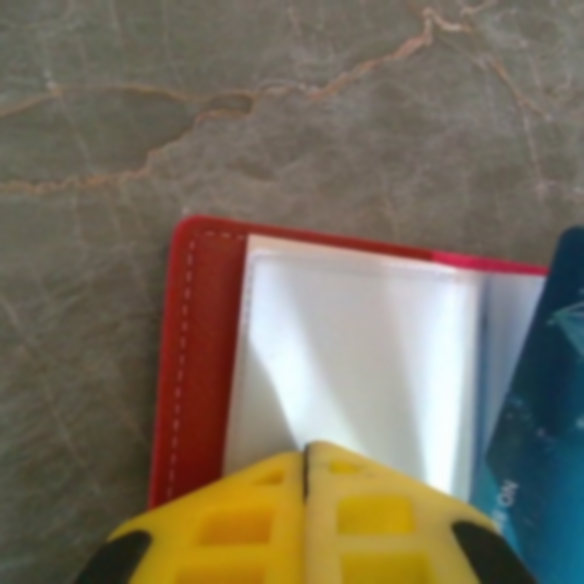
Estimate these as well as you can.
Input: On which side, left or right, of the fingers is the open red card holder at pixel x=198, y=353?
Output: Left.
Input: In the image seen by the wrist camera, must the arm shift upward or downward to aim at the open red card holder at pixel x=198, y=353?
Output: Up.
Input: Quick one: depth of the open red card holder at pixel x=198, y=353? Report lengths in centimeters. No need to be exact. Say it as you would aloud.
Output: Nine centimetres.
